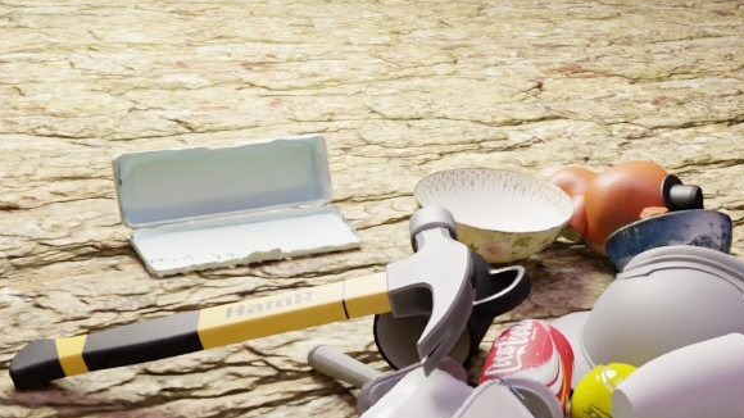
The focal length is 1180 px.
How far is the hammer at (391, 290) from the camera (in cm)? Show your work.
Edge pixels: (15, 387), (457, 237)
Physical span parallel to the image plane ≈ 32.0 cm
Span in pixels = √((457 − 15)² + (387 − 237)²) = 467 px
Depth = focal length × physical span ÷ span in pixels = 1180 × 32.0 ÷ 467 = 80.9 cm
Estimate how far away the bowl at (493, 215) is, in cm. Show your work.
Edge pixels: (417, 203), (573, 203)
Physical span parallel to the image plane ≈ 14.1 cm
Span in pixels = 573 − 417 = 156 px
Depth = focal length × physical span ÷ span in pixels = 1180 × 14.1 ÷ 156 = 106.7 cm
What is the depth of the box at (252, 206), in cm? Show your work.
Edge pixels: (120, 218), (331, 188)
Physical span parallel to the image plane ≈ 18.8 cm
Span in pixels = √((331 − 120)² + (218 − 188)²) = 213 px
Depth = focal length × physical span ÷ span in pixels = 1180 × 18.8 ÷ 213 = 104.2 cm
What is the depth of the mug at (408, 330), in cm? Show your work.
Edge pixels: (388, 364), (526, 270)
Physical span parallel to the image plane ≈ 12.7 cm
Span in pixels = √((526 − 388)² + (364 − 270)²) = 167 px
Depth = focal length × physical span ÷ span in pixels = 1180 × 12.7 ÷ 167 = 89.7 cm
